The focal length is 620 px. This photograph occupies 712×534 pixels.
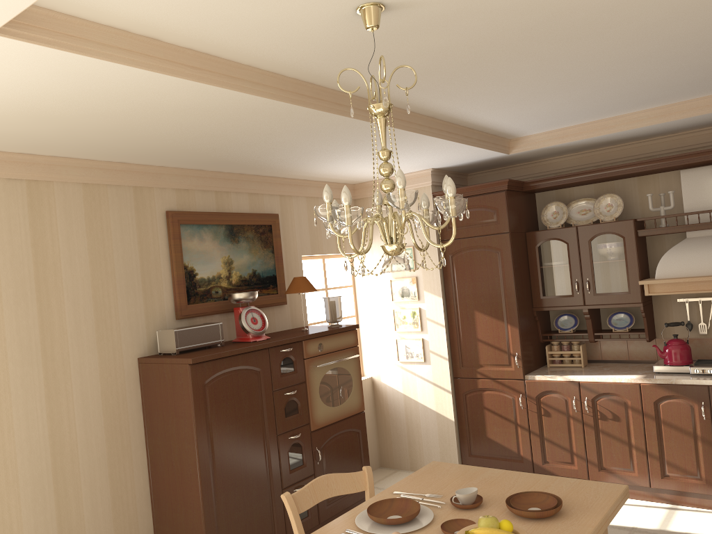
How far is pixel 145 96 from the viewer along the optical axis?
2445 mm

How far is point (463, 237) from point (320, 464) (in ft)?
6.71

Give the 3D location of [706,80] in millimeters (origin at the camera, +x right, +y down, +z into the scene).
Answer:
(1945, -1037, 3426)

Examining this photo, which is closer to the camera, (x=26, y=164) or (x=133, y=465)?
(x=26, y=164)

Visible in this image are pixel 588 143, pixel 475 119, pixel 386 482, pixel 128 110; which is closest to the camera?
pixel 128 110

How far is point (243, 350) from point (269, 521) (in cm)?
106

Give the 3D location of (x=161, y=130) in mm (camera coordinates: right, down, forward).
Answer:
(-940, -661, 2981)

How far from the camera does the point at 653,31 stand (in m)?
2.56

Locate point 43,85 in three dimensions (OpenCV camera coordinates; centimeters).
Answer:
(-112, -65, 222)

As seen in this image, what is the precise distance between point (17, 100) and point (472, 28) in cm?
175

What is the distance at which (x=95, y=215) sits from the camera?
3.50m

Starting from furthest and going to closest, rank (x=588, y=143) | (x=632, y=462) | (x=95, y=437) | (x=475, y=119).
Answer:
(x=588, y=143)
(x=632, y=462)
(x=475, y=119)
(x=95, y=437)

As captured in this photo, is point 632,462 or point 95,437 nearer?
point 95,437

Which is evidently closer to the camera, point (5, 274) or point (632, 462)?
point (5, 274)

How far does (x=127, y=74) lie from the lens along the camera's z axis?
7.16ft

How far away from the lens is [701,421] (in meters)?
3.93

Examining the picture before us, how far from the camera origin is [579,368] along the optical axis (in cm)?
469

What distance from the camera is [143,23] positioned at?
2023mm

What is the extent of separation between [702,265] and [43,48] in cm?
399

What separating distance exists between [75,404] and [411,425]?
2808mm

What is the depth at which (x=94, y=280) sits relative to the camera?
3.47 meters

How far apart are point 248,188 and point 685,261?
3.05 m

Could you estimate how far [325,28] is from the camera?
7.22 feet
